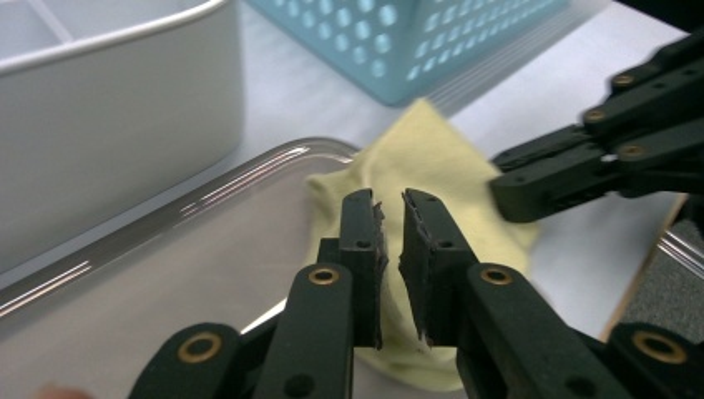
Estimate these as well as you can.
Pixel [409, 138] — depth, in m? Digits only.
0.13
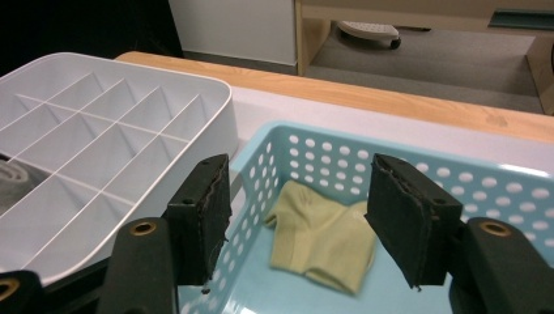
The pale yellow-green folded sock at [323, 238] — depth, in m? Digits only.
0.24
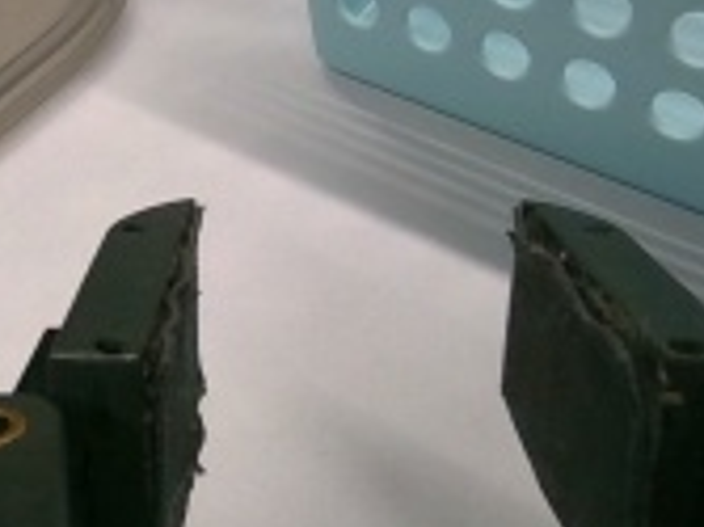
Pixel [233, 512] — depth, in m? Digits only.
0.13
